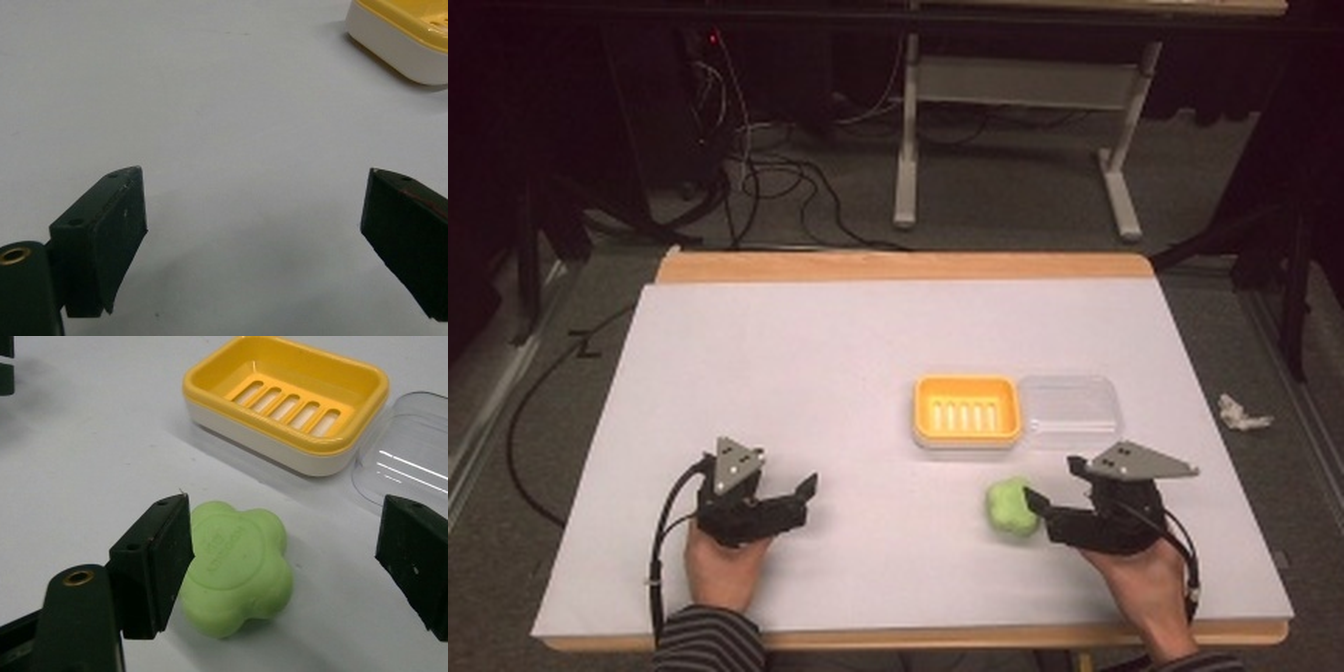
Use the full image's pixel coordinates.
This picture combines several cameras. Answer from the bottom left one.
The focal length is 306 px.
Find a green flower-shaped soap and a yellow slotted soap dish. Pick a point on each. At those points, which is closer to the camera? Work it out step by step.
Green flower-shaped soap: pixel (238, 563), depth ≈ 13.3 cm
Yellow slotted soap dish: pixel (287, 399), depth ≈ 24.0 cm
Depths: 13.3 < 24.0
Closer to the camera: green flower-shaped soap
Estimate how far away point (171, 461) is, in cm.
21.8
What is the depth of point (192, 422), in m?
0.241
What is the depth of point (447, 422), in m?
0.225
